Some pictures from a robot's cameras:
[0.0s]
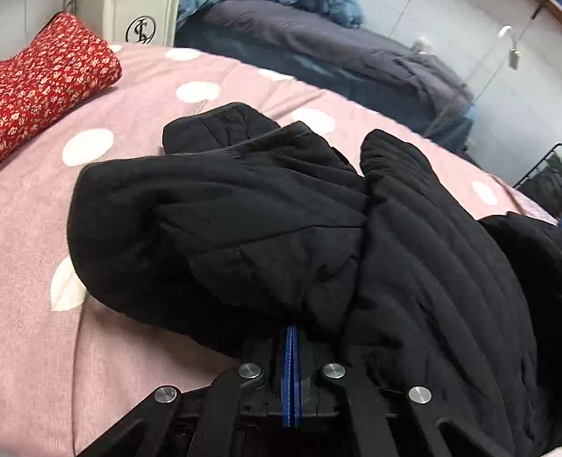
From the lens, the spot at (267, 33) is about 93.0 cm away.
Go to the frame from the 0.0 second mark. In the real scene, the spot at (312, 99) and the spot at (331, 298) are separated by 47.4 cm, point to point.
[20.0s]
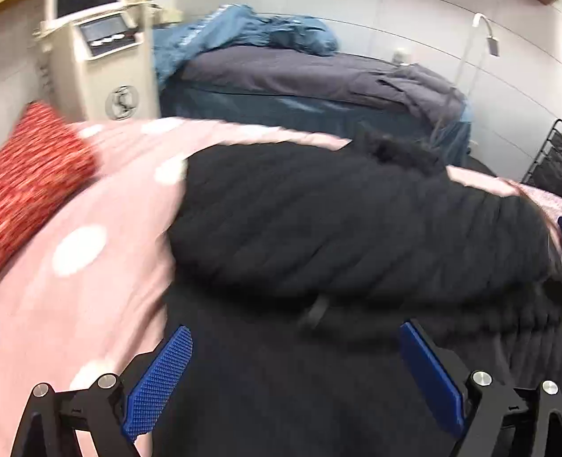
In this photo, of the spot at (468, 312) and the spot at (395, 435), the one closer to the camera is the spot at (395, 435).
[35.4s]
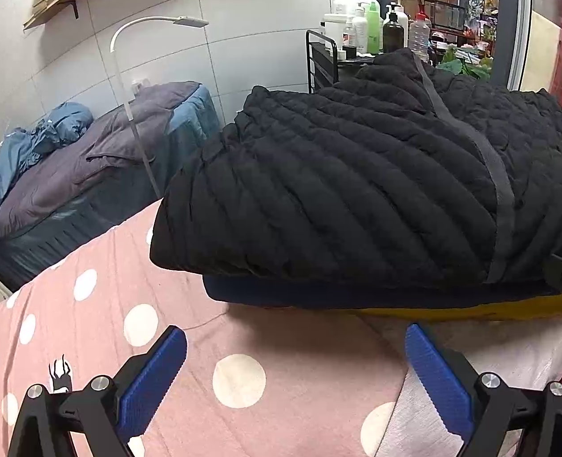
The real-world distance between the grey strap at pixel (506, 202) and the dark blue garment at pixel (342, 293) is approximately 16.5 cm.
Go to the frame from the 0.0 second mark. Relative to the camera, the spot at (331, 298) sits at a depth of 11.0 cm.
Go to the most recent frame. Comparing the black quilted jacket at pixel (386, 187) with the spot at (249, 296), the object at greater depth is the spot at (249, 296).
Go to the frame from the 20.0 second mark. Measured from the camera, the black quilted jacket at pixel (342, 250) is 20.5 cm away.
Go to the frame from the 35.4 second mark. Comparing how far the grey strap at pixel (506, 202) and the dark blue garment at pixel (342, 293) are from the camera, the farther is the dark blue garment.
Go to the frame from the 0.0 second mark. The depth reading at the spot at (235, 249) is 11.1 cm.
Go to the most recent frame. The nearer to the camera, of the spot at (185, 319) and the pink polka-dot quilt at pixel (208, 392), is the pink polka-dot quilt at pixel (208, 392).
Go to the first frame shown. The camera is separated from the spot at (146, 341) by 17.9 cm.
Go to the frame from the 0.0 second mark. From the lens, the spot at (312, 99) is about 49.0 cm away.
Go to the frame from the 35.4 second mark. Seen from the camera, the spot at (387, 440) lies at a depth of 20.8 cm.
